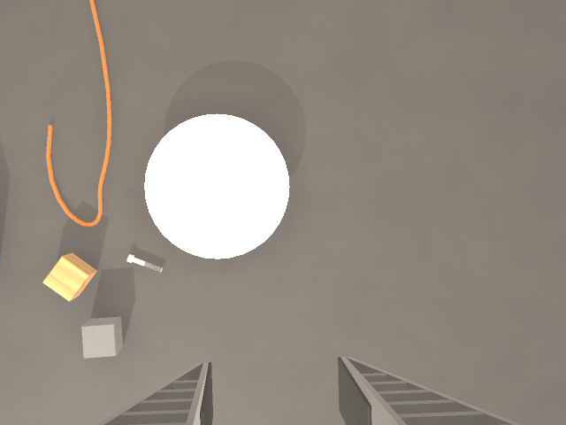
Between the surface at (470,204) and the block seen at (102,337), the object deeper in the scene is the surface at (470,204).
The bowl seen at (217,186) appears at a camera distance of forty-six centimetres.
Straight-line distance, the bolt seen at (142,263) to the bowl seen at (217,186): ten centimetres.
